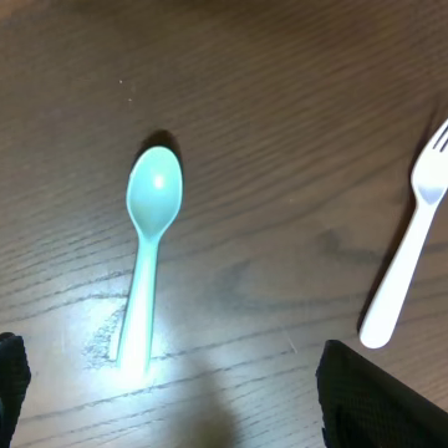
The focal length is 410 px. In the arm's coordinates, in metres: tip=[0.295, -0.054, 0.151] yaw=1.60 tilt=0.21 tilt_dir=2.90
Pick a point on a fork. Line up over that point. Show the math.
Fork: pixel (437, 162)
Spot straight below the gripper: (153, 224)
Offset right in the picture ≈ 0.172 m
Offset up in the picture ≈ 0.037 m
Picture right, in the arm's axes = (cos(yaw), sin(yaw)) = (cos(1.60), sin(1.60)) = (-0.029, 1.000)
Picture up, in the arm's axes = (-sin(yaw), cos(yaw)) = (-1.000, -0.029)
Move = offset right × picture right + offset up × picture up = 0.172 × (-0.029, 1.000) + 0.037 × (-1.000, -0.029) = (-0.042, 0.171) m
Target = tip + move = (0.295, -0.054) + (-0.042, 0.171) = (0.253, 0.117) m
Distance to move = √((-0.042)² + 0.171²) = 0.176 m
Lined up already (within 0.02 m)? 0.176 ≥ 0.02, so no
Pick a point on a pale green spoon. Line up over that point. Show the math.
Pale green spoon: pixel (154, 178)
Spot straight below the gripper: (153, 224)
Offset right in the picture ≈ 0.001 m
Offset up in the picture ≈ 0.028 m
Picture right, in the arm's axes = (cos(yaw), sin(yaw)) = (cos(1.60), sin(1.60)) = (-0.029, 1.000)
Picture up, in the arm's axes = (-sin(yaw), cos(yaw)) = (-1.000, -0.029)
Move = offset right × picture right + offset up × picture up = 0.001 × (-0.029, 1.000) + 0.028 × (-1.000, -0.029) = (-0.028, 0.000) m
Target = tip + move = (0.295, -0.054) + (-0.028, 0.000) = (0.267, -0.054) m
Distance to move = √((-0.028)² + 0.000²) = 0.028 m
Lined up already (within 0.02 m)? 0.028 ≥ 0.02, so no
